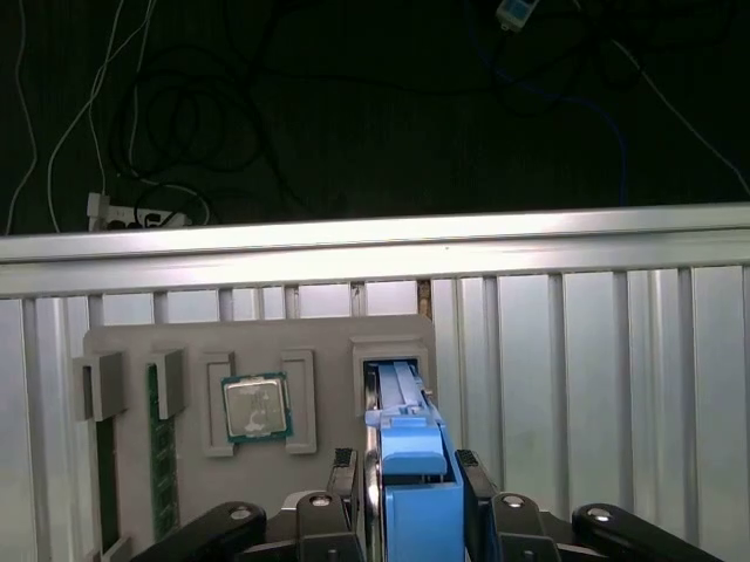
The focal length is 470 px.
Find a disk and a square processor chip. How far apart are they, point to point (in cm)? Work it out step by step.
Disk: at (399, 404), depth ≈ 17.3 cm
Square processor chip: at (257, 409), depth ≈ 26.0 cm
Offset across the image ≈ 7.9 cm
Depth offset = 26.0 - 17.3 = 8.7 cm
Straight-line distance = sqrt(offset across the image^2 + depth offset^2) = sqrt(7.9^2 + 8.7^2) = 11.8 cm
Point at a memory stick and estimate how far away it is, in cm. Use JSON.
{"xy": [162, 445], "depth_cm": 25.6}
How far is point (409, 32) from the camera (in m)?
1.09
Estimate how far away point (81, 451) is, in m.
0.28
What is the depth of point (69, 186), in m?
1.12
